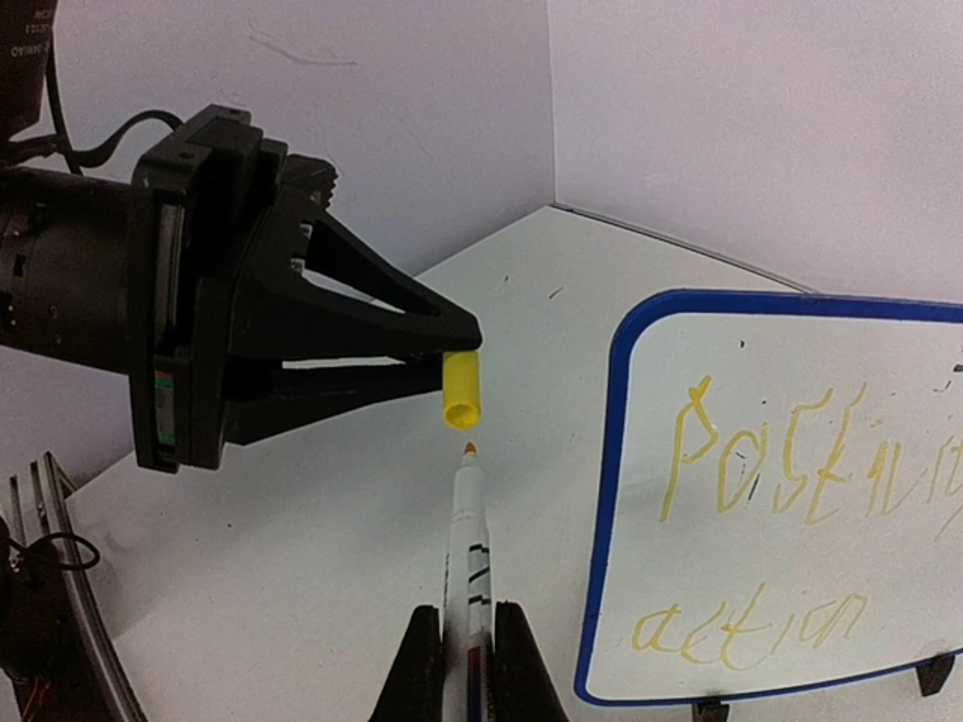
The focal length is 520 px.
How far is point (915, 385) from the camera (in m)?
0.132
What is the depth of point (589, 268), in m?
0.582
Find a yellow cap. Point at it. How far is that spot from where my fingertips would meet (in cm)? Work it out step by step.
Where the fingertips would meet: pixel (481, 622), depth: about 9.4 cm
Yellow cap: pixel (459, 367), depth: about 15.7 cm
Ahead = object depth - fingertip depth = 15.7 - 9.4 = 6.3 cm
Right of the fingertips: about -0.5 cm
Down from the fingertips: about -5.0 cm
Straight-line distance = sqrt(ahead^2 + right^2 + down^2) = sqrt(6.3^2 + (-0.5)^2 + (-5.0)^2) = 8.1 cm
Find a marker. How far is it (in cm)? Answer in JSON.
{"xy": [467, 638], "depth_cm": 8.5}
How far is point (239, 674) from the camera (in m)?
0.257
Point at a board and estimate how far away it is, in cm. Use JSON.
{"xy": [777, 549], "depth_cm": 16.5}
